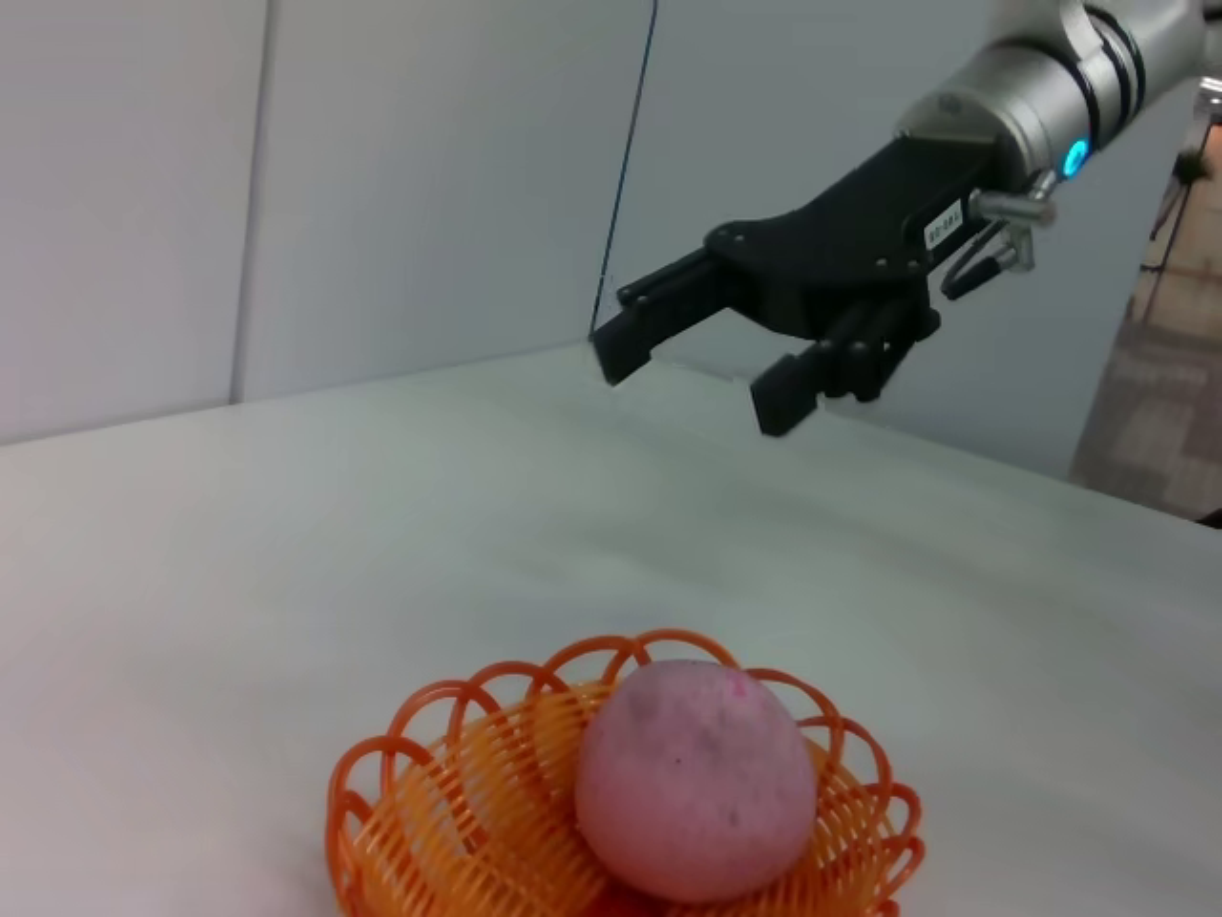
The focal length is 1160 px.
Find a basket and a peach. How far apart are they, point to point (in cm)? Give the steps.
Basket: pixel (411, 814), depth ≈ 28.3 cm
Peach: pixel (697, 782), depth ≈ 28.4 cm
Gap across the image ≈ 7.0 cm
Depth gap = 28.4 − 28.3 = 0.1 cm
Distance = √(gap across the image² + depth gap²) = √(7.0² + 0.1²) = 7.0 cm
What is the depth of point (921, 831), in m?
0.365
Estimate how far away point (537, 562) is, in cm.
51.0
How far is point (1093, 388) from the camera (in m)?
0.831
